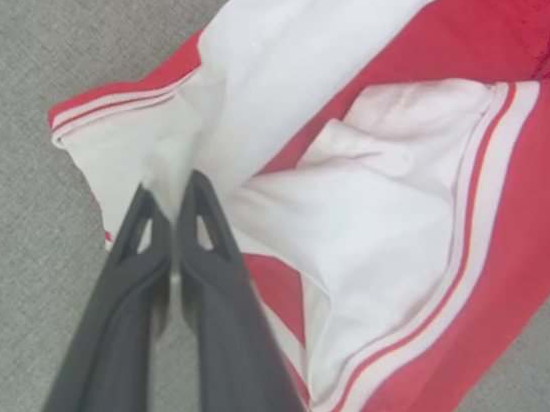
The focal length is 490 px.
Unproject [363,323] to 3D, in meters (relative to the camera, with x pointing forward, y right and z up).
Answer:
(0.208, 0.034, -0.046)

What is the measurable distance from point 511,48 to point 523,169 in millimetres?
56

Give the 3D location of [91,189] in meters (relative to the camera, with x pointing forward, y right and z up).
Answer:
(0.208, -0.080, 0.007)

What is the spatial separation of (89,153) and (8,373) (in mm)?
102

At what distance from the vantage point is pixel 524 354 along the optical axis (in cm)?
24.8

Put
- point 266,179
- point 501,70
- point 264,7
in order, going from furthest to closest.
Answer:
point 501,70
point 266,179
point 264,7

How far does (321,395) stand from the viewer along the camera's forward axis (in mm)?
209

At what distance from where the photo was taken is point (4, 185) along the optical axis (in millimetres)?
204

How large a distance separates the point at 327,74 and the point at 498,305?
141mm

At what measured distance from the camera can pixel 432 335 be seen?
213mm

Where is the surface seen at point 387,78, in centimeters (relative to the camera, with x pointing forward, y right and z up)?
(22.1, 5.0, 5.7)

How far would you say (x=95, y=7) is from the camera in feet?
0.686

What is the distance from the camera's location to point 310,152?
0.205 metres

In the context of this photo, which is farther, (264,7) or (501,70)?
(501,70)

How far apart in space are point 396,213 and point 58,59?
0.161 metres

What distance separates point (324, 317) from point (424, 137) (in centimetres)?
8.4

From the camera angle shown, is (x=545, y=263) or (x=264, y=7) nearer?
(x=264, y=7)

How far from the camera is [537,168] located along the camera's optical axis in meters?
0.224

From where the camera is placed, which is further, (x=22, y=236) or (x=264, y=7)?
(x=22, y=236)

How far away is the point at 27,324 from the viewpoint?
0.205m

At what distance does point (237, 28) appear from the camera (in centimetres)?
13.2

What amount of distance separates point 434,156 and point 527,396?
0.126 meters

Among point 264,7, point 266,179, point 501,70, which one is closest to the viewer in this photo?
point 264,7
